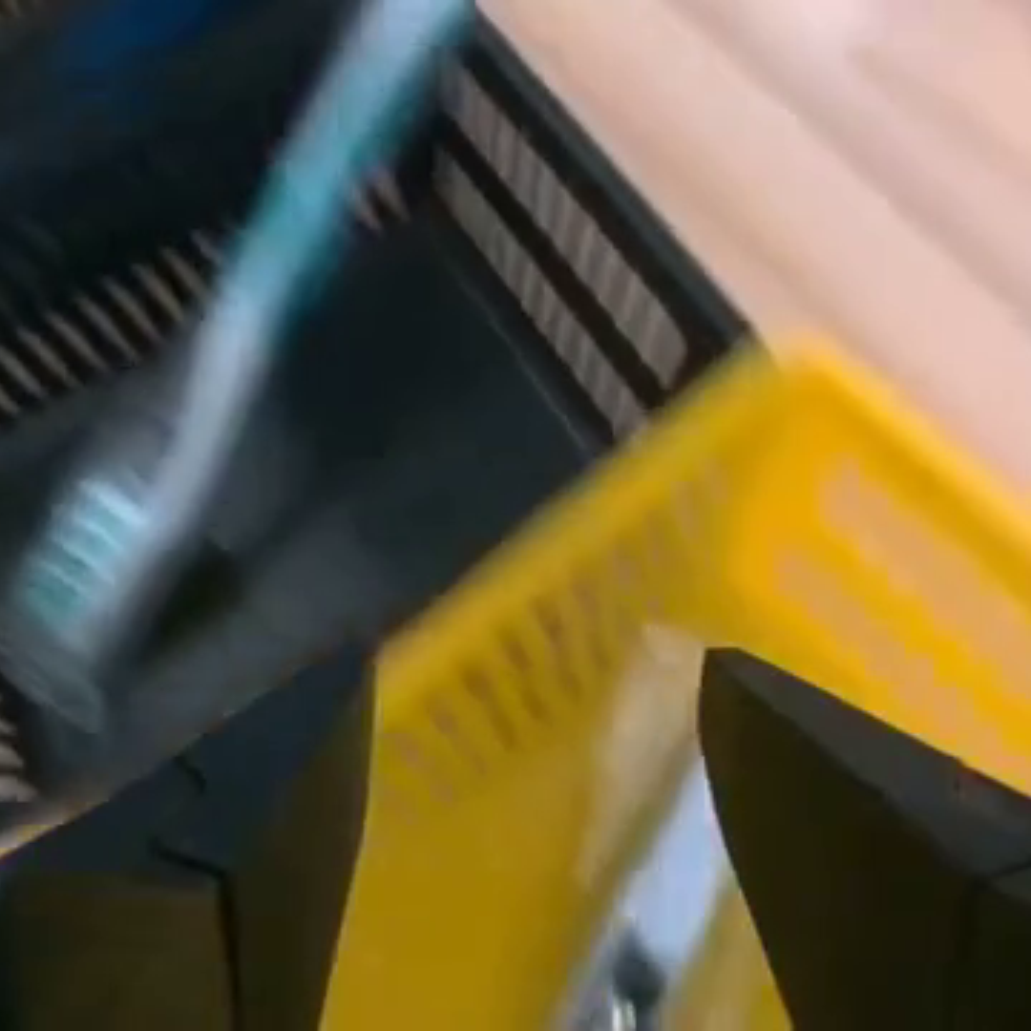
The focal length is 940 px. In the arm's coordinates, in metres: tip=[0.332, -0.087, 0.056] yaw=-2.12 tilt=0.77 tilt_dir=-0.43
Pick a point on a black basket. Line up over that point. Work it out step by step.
Black basket: at (516, 319)
Spot straight below the gripper: (567, 757)
Gap right in the image ≈ -0.007 m
Gap up in the image ≈ 0.094 m
Image right, in the arm's axes = (cos(yaw), sin(yaw)) = (cos(-2.12), sin(-2.12)) = (-0.522, -0.853)
Image up, in the arm's axes = (-sin(yaw), cos(yaw)) = (0.853, -0.522)
Move = gap right · image right + gap up · image up = -0.007 · (-0.522, -0.853) + 0.094 · (0.853, -0.522) = (0.084, -0.043) m
Goal = tip + move = (0.332, -0.087) + (0.084, -0.043) = (0.416, -0.130) m
Length of the move = √(0.084² + (-0.043)²) = 0.094 m
Lined up already (within 0.02 m)? 0.094 ≥ 0.02, so no
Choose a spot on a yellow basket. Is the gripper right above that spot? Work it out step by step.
Yellow basket: at (783, 531)
Spot straight below the gripper: (567, 757)
Gap right in the image ≈ 0.035 m
Gap up in the image ≈ 0.031 m
Image right, in the arm's axes = (cos(yaw), sin(yaw)) = (cos(-2.12), sin(-2.12)) = (-0.522, -0.853)
Image up, in the arm's axes = (-sin(yaw), cos(yaw)) = (0.853, -0.522)
Move = gap right · image right + gap up · image up = 0.035 · (-0.522, -0.853) + 0.031 · (0.853, -0.522) = (0.008, -0.046) m
Goal = tip + move = (0.332, -0.087) + (0.008, -0.046) = (0.340, -0.133) m
Length of the move = √(0.008² + (-0.046)²) = 0.047 m
Lined up (within 0.02 m)? 0.047 ≥ 0.02, so no
